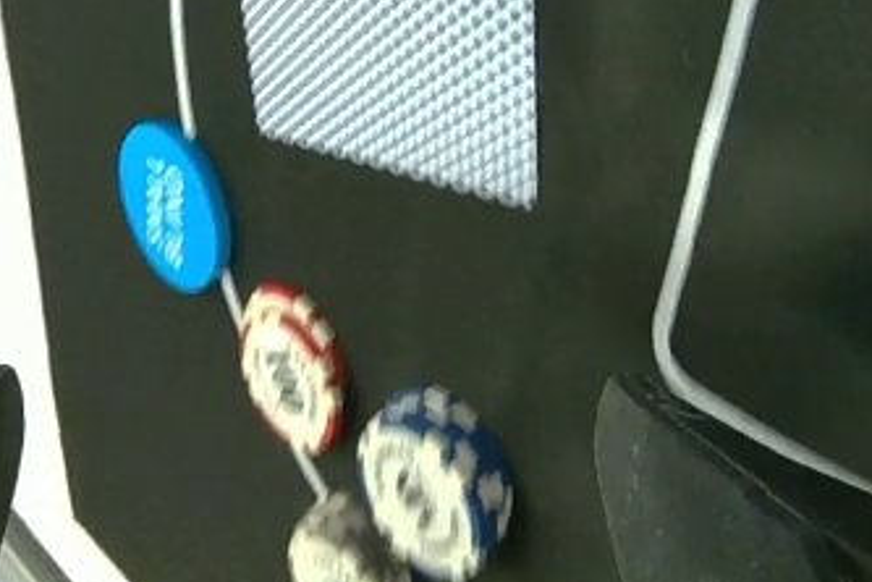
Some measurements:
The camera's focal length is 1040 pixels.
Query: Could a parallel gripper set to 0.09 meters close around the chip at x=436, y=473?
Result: Yes
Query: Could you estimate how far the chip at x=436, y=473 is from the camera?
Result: 8.9 inches
